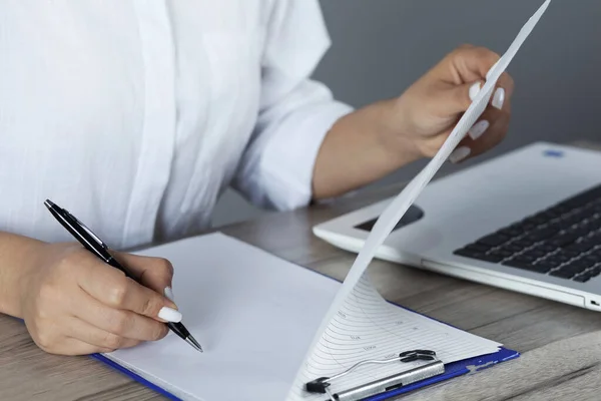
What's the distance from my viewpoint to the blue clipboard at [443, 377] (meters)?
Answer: 0.885
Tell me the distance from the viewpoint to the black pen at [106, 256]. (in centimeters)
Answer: 93.0
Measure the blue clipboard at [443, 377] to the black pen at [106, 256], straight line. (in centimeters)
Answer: 22.0
